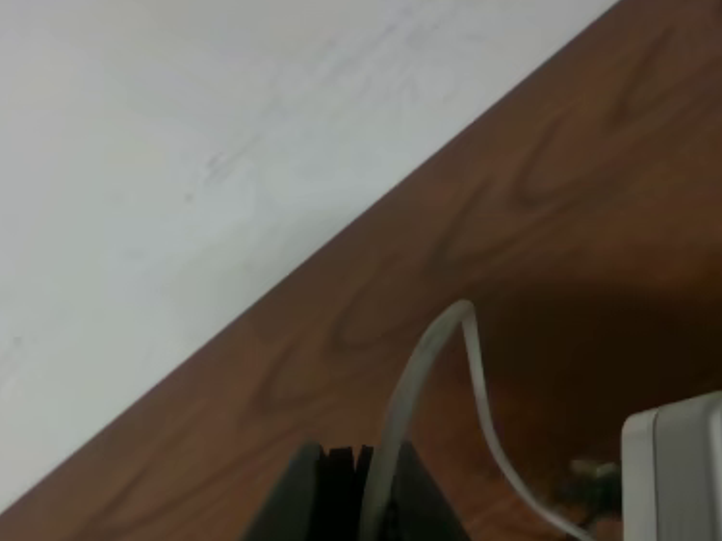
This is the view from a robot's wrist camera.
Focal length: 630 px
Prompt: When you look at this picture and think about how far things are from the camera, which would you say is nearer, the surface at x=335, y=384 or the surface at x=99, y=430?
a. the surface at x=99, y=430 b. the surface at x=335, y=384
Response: b.

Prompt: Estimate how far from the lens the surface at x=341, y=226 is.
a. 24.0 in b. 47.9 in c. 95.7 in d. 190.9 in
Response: a.

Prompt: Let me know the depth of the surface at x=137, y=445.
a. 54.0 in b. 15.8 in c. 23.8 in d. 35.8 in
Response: c.

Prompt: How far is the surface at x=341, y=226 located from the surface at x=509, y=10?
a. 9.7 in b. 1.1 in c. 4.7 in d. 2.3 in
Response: a.

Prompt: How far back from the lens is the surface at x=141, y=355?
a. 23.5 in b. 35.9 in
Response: a.

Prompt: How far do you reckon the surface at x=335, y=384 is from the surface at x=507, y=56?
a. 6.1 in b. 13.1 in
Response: b.

